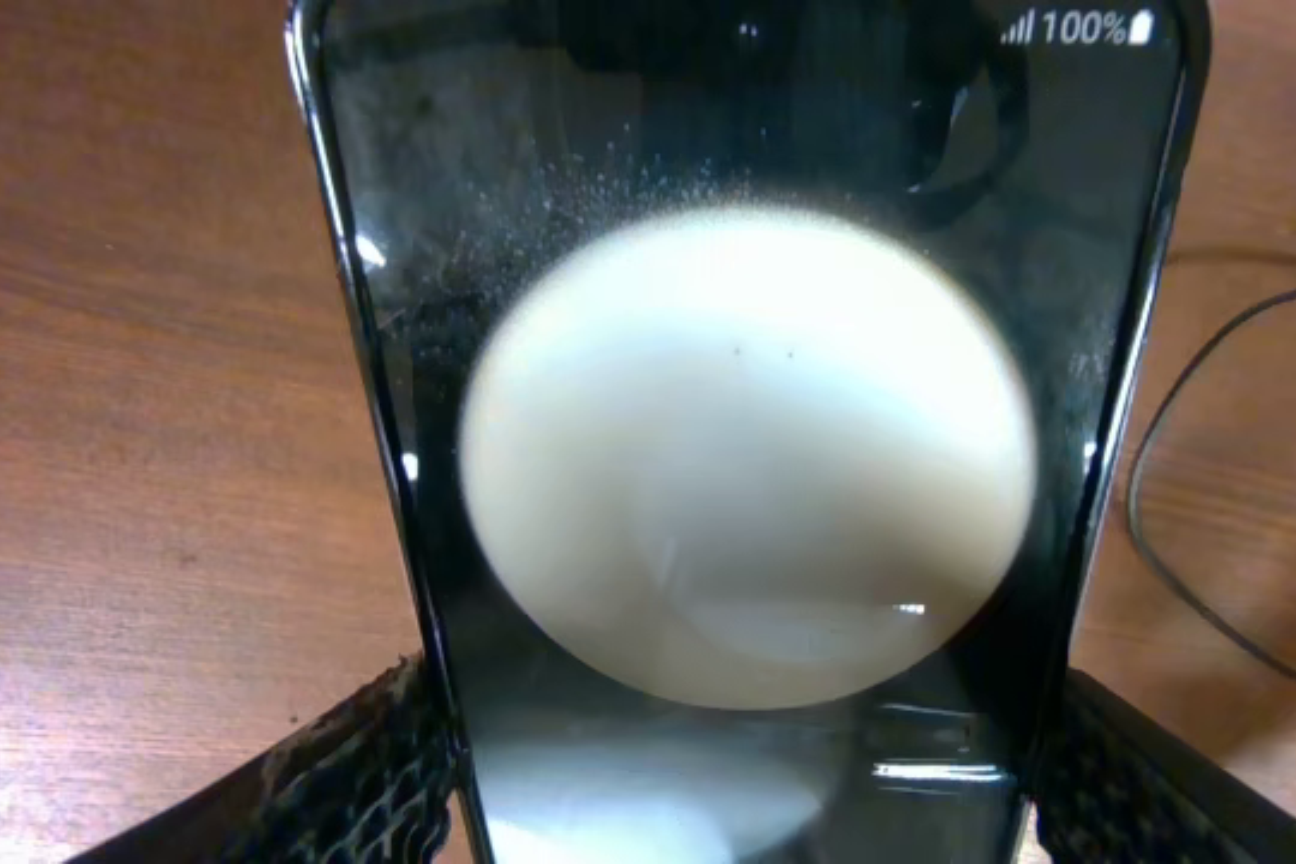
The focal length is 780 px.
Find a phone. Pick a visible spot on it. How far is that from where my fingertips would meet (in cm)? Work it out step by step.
Where the fingertips would meet: pixel (752, 709), depth ≈ 9.5 cm
Phone: pixel (750, 236), depth ≈ 6.9 cm
Forward = object depth - fingertip depth = 6.9 - 9.5 = -2.6 cm
Right of the fingertips ≈ 0.0 cm
Down from the fingertips ≈ -5.1 cm
Straight-line distance = √(forward² + right² + down²) = √((-2.6)² + 0.0² + (-5.1)²) = 5.7 cm
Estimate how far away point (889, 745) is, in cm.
9.2
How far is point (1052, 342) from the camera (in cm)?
7.3
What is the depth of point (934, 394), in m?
0.07
